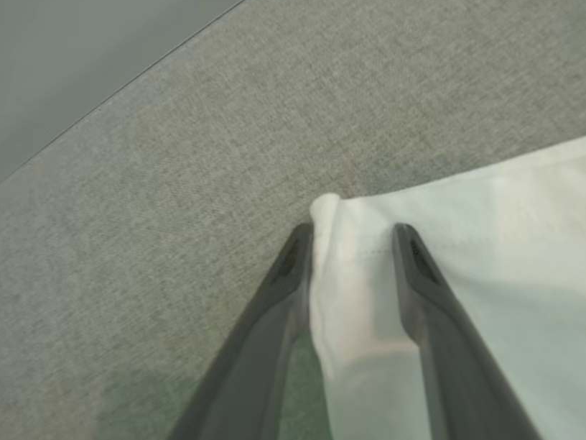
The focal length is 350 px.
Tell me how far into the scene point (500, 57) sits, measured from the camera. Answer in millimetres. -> 94 millimetres
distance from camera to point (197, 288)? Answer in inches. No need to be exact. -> 4 inches
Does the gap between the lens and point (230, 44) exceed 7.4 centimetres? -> yep
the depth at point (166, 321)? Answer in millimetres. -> 108 millimetres
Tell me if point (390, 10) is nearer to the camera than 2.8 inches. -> nope
